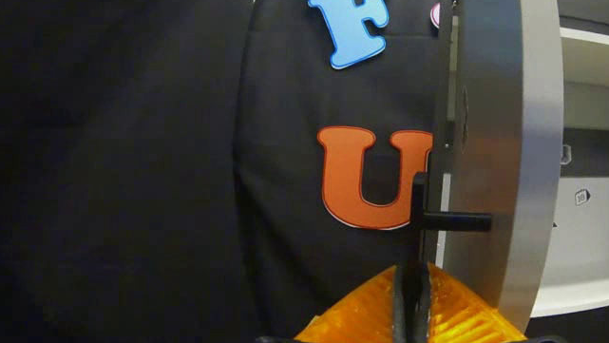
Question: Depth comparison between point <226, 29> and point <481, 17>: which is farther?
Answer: point <226, 29>

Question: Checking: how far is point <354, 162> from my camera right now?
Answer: around 0.741 metres

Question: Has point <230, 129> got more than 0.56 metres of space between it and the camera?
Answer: yes

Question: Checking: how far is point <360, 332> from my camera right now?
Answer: around 0.091 metres

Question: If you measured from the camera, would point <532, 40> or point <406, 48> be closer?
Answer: point <532, 40>

